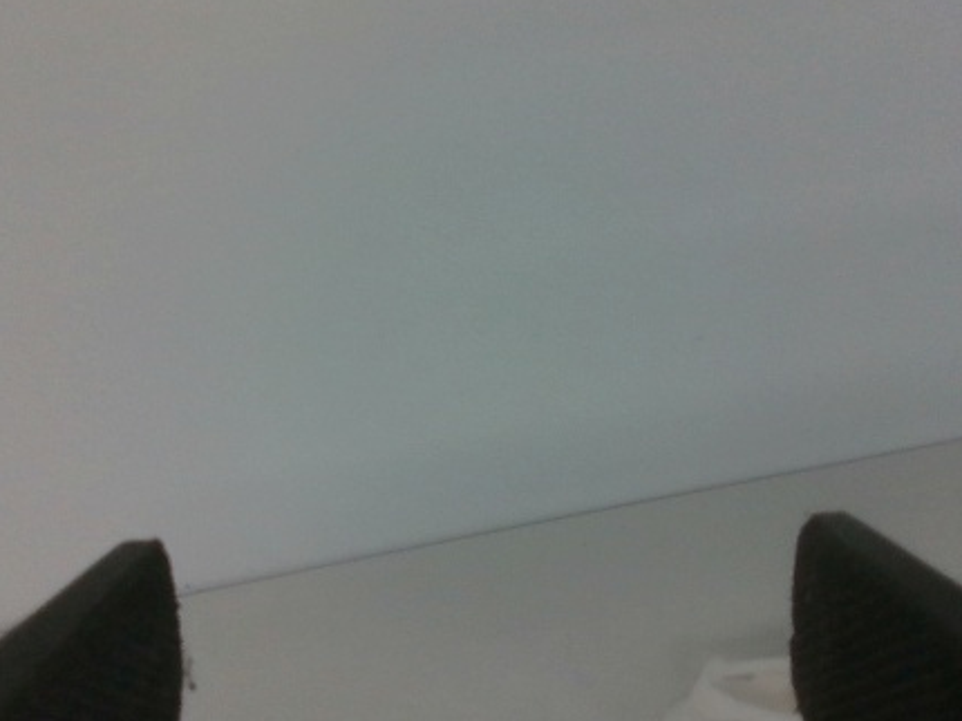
<question>Could you tell me how far to the left or right the shoe near x=728, y=708 is from the fingers?</question>
<answer>For the shoe near x=728, y=708: 0.120 metres right.</answer>
<question>Along the direction of approach, how far does the shoe near x=728, y=708 lie ahead of the tips?</question>
<answer>Looks like 0.273 metres.</answer>
<question>Based on the wrist camera, what up or down move of the end effector aligns it with the shoe near x=728, y=708?</question>
<answer>0.263 metres down relative to the gripper axis.</answer>
